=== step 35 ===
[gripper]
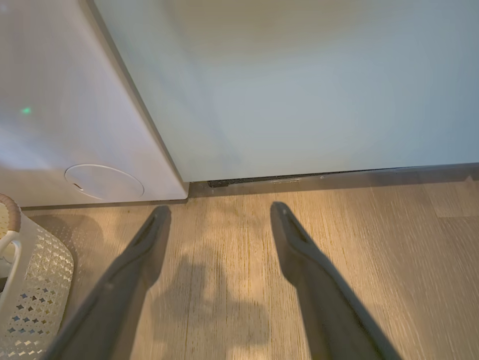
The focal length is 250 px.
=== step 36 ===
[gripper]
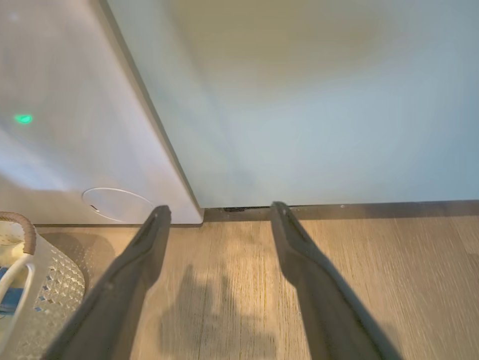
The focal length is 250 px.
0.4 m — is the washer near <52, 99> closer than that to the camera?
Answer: yes
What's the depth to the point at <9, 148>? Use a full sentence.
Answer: Along the camera's viewing axis, the point at <9, 148> is 0.242 m out.
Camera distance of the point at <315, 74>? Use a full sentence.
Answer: The distance between the lens and the point at <315, 74> is 0.174 m.
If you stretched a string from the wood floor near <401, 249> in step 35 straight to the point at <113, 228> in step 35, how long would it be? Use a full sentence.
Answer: Between the wood floor near <401, 249> in step 35 and the point at <113, 228> in step 35, the distance is 0.453 m.
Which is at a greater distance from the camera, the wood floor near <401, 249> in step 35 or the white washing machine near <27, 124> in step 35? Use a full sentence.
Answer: In terms of distance to the camera, between the wood floor near <401, 249> in step 35 and the white washing machine near <27, 124> in step 35 the larger belongs to the wood floor.
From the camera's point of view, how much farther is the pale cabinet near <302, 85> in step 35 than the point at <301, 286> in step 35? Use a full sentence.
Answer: Taking the point at <301, 286> in step 35 as the reference, the pale cabinet near <302, 85> in step 35 is farther away by 0.134 m.
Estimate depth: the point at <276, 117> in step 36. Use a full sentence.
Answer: The depth of the point at <276, 117> in step 36 is 0.205 m.
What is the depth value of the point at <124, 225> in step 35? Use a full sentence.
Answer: The depth of the point at <124, 225> in step 35 is 0.409 m.
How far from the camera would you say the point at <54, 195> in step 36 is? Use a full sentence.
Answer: Measured from the camera, the point at <54, 195> in step 36 is 0.325 m away.
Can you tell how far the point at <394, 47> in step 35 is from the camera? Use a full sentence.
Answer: The depth of the point at <394, 47> in step 35 is 0.187 m.
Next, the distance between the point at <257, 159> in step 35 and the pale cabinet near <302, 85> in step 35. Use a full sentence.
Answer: The point at <257, 159> in step 35 and the pale cabinet near <302, 85> in step 35 are 0.111 m apart.
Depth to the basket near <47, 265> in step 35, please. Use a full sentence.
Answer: In camera coordinates, the basket near <47, 265> in step 35 has a depth of 0.306 m.
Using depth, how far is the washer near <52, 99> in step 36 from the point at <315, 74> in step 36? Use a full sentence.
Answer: The direct distance between the washer near <52, 99> in step 36 and the point at <315, 74> in step 36 works out to 0.212 m.
